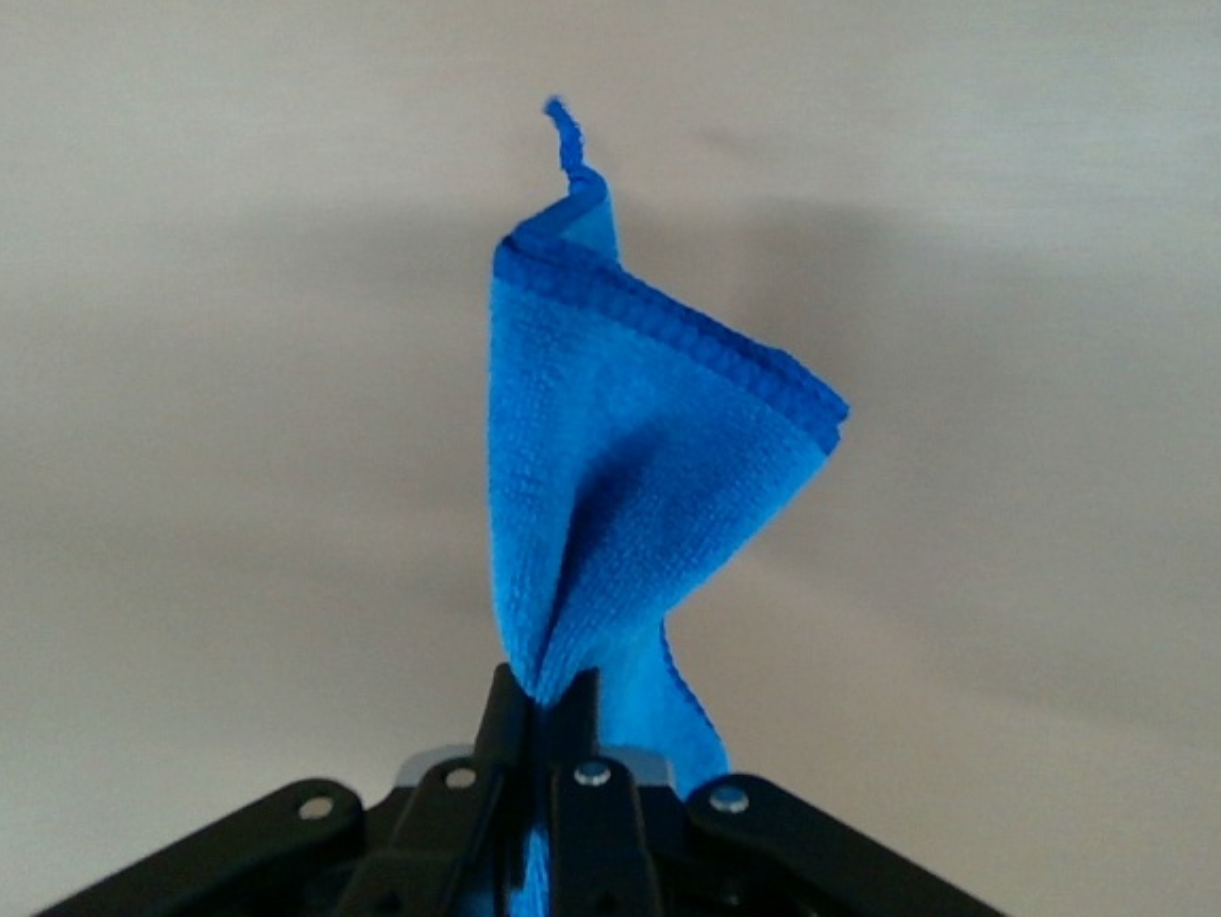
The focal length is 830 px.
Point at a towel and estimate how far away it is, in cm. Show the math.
Position in the image: (649, 432)
Endpoints: (490, 404), (786, 503)
Size in the image = sqrt((786 - 490)^2 + (503 - 404)^2) = 312 px
Real size: about 5.3 cm
Depth = focal length * real size / size in the image = 830 * 5.3 / 312 = 14.1 cm
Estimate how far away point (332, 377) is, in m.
0.38
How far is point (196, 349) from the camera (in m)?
0.40
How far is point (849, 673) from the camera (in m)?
0.34
